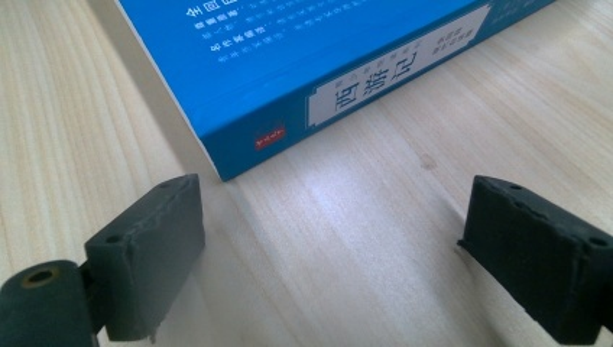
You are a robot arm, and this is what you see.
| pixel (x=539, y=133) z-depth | 121 mm |
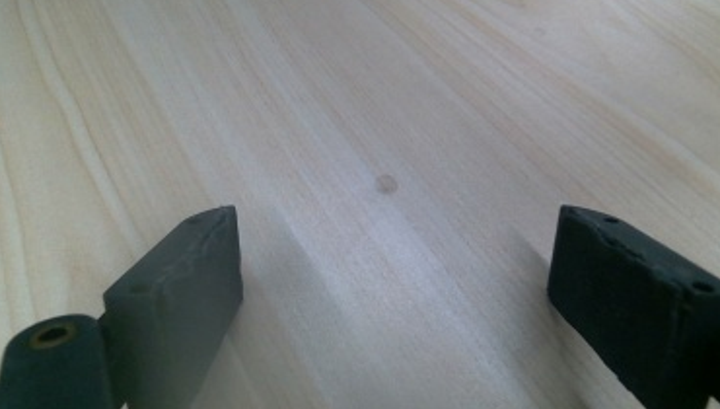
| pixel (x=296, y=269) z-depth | 107 mm |
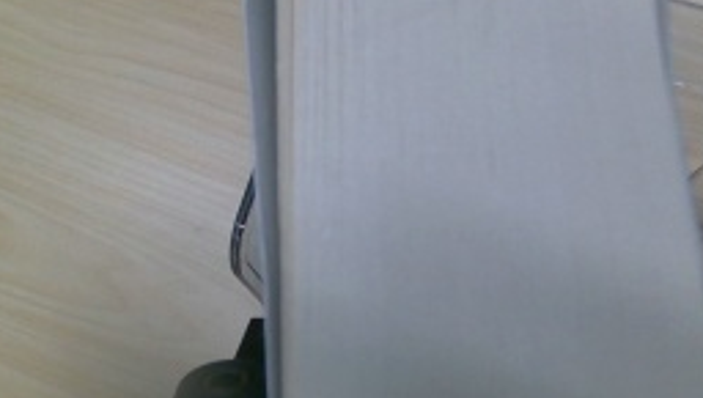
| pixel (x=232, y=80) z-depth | 347 mm |
